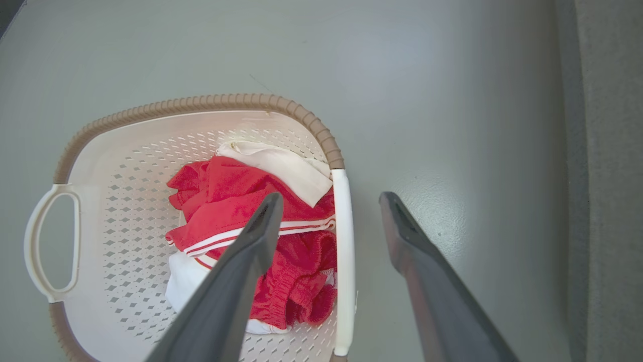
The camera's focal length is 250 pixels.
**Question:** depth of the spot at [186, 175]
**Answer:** 10.0 inches

